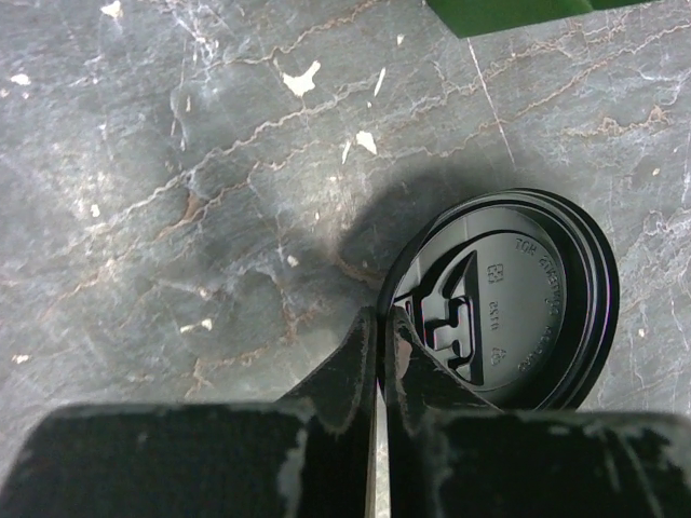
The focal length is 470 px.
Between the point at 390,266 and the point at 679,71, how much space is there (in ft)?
0.436

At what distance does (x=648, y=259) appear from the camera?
0.188 metres

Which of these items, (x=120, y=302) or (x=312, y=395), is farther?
(x=120, y=302)

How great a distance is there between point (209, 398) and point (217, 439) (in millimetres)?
127

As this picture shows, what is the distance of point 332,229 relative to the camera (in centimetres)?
14.5

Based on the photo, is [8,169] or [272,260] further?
[272,260]

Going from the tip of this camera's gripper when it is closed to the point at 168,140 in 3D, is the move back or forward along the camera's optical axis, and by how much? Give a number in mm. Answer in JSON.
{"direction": "back", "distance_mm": 23}

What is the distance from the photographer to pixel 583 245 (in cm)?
14.9

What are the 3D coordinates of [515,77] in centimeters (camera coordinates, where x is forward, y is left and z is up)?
(14.6, -5.5, 5.9)

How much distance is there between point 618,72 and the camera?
0.156 m

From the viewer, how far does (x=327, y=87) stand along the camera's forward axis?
132 mm

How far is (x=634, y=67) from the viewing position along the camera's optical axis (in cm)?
15.7

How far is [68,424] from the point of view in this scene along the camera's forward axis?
0.035m

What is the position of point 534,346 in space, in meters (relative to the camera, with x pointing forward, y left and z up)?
(0.162, -0.068, -0.032)

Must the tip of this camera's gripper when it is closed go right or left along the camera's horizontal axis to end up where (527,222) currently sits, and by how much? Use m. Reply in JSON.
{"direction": "right", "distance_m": 0.048}

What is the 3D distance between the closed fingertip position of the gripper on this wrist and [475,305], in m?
0.032

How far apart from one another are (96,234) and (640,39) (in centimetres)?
18.6

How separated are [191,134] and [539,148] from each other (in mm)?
112

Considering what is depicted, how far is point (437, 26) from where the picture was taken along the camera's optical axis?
135 mm

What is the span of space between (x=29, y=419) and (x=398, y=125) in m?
0.135

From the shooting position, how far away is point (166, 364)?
0.144m

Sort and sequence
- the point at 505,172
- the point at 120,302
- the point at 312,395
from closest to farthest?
the point at 312,395 → the point at 120,302 → the point at 505,172

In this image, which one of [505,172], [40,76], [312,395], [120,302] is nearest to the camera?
[312,395]

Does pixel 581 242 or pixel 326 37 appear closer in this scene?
pixel 326 37

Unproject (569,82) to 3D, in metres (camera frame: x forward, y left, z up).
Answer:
(0.152, -0.076, 0.060)

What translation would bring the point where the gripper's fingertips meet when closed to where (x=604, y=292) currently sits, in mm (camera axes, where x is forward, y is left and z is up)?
(5, -78, 7)

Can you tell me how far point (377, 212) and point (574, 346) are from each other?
0.086 meters
